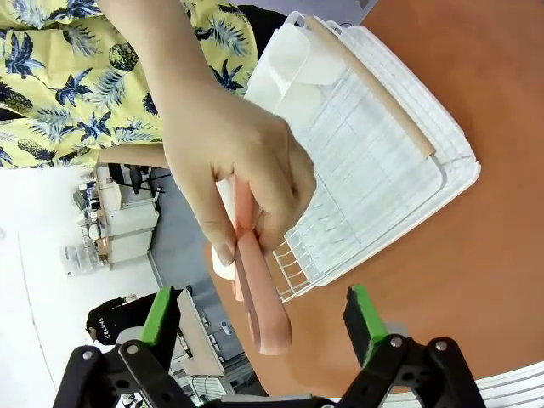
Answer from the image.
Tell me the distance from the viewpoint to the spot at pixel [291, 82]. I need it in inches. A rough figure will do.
approximately 15 inches
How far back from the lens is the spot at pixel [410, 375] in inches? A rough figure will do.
approximately 4 inches
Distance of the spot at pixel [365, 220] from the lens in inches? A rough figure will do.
approximately 20 inches
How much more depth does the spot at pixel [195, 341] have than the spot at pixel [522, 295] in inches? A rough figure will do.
approximately 68 inches
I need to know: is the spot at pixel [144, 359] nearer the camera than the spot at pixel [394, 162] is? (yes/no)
yes
